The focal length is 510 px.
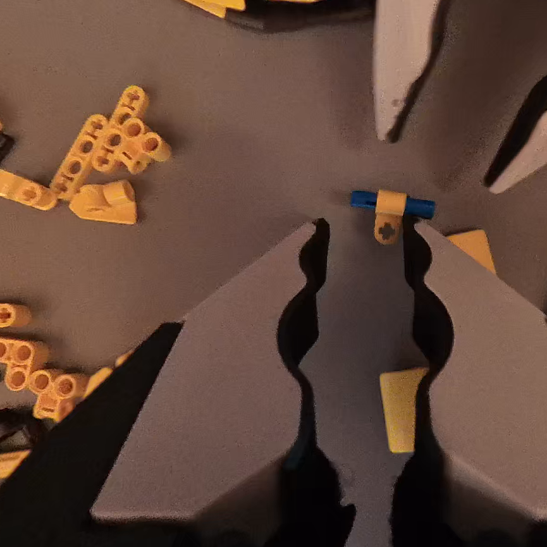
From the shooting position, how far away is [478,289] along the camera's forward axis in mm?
97

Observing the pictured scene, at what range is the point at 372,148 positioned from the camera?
0.167 m

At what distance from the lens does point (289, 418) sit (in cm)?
7.7

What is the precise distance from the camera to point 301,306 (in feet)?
0.334

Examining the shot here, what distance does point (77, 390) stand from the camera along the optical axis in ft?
0.575

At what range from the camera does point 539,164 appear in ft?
0.386

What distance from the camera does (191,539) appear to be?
2.59 inches

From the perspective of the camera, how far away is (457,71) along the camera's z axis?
16.3cm

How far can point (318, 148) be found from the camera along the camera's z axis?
0.564ft
